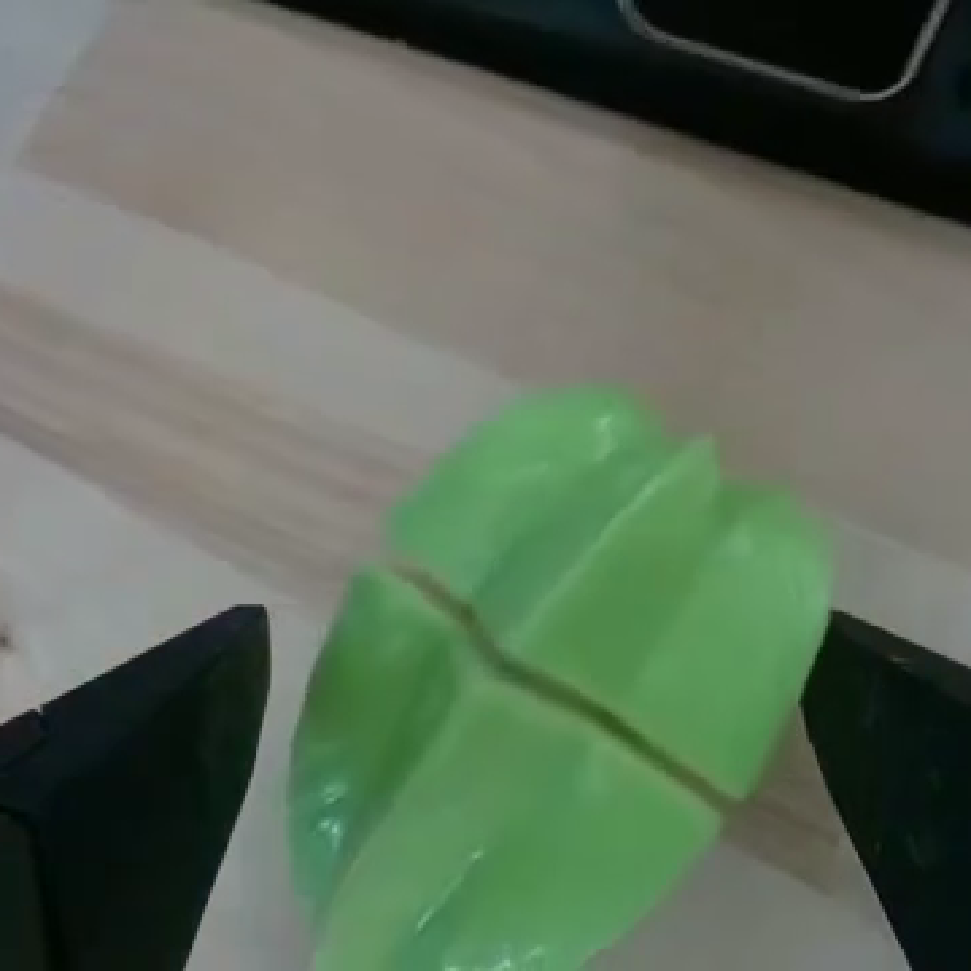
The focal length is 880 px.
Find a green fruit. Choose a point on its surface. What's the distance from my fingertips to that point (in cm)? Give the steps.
Where the fingertips would meet: pixel (539, 646), depth ~ 11.0 cm
Green fruit: pixel (562, 672), depth ~ 8.7 cm
Forward = object depth - fingertip depth = 8.7 - 11.0 = -2.3 cm
Right of the fingertips ~ 0.0 cm
Down from the fingertips ~ -0.1 cm
Distance = sqrt(forward**2 + right**2 + down**2) = sqrt((-2.3)**2 + 0.0**2 + (-0.1)**2) = 2.3 cm
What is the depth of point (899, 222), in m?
0.138
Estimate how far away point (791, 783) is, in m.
0.121
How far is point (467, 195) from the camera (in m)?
0.156
